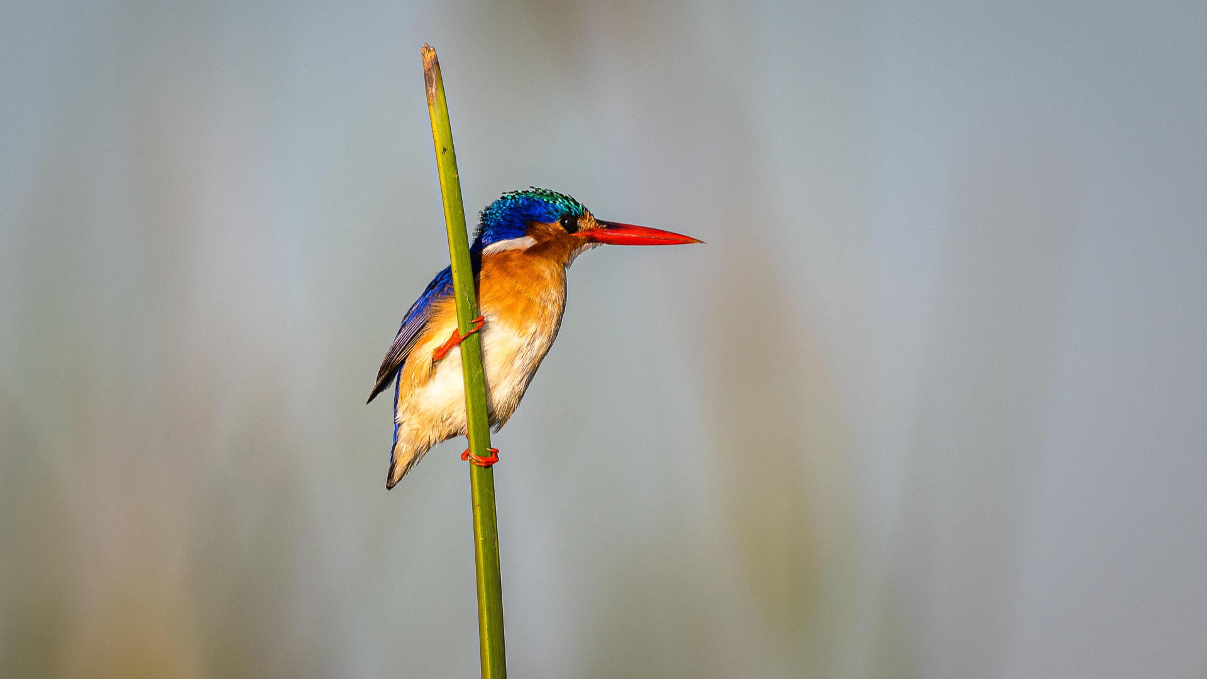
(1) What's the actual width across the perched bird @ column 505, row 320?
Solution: 3.6 cm, roughly.
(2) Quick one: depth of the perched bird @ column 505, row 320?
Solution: Its depth is about 21.9 cm.
